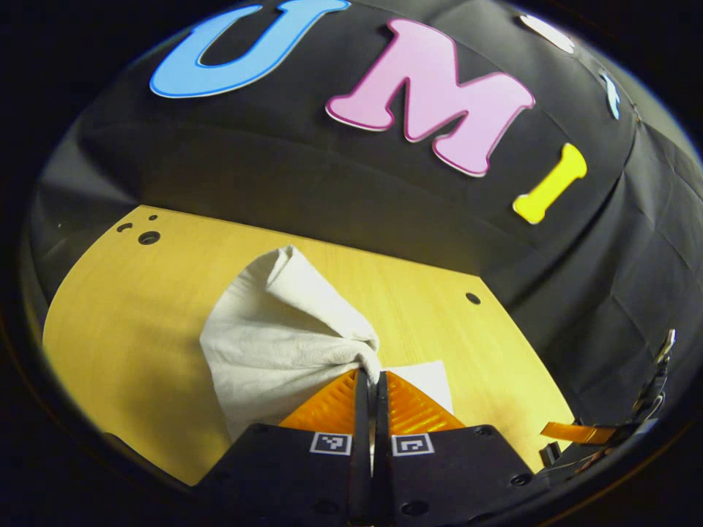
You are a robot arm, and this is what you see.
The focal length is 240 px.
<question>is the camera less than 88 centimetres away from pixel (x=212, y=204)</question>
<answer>yep</answer>
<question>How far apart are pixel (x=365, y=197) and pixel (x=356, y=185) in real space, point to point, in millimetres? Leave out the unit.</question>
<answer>35</answer>
